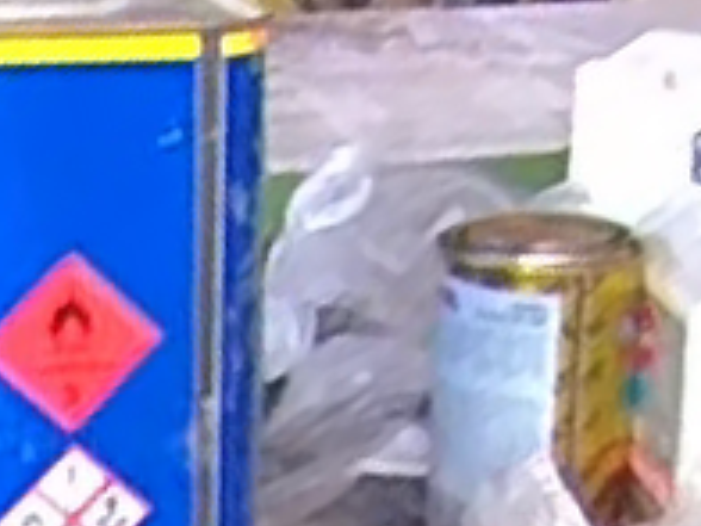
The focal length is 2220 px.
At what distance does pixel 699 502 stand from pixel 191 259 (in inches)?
9.61

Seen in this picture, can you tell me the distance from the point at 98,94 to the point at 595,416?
12.51 inches

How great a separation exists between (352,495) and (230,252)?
343mm

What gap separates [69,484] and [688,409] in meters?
0.281

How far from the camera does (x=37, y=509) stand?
53.1cm

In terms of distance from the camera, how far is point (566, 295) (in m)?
0.769

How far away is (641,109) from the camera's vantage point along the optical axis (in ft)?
3.066

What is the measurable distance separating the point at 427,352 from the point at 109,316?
31.5 centimetres

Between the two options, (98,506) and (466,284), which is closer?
(98,506)

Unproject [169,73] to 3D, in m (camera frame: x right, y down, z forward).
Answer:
(-0.041, -0.043, 0.510)

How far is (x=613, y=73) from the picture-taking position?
3.136ft

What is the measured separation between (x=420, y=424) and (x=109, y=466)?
313mm

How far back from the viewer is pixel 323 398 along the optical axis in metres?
0.827

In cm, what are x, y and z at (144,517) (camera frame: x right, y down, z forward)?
(-5.0, 6.2, 54.0)

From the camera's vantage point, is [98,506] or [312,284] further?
[312,284]

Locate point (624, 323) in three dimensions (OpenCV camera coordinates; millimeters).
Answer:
(99, 22, 799)

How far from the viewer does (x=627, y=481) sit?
790mm

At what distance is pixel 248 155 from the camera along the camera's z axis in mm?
527

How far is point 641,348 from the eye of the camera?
31.14 inches

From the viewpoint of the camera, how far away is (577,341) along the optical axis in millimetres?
771
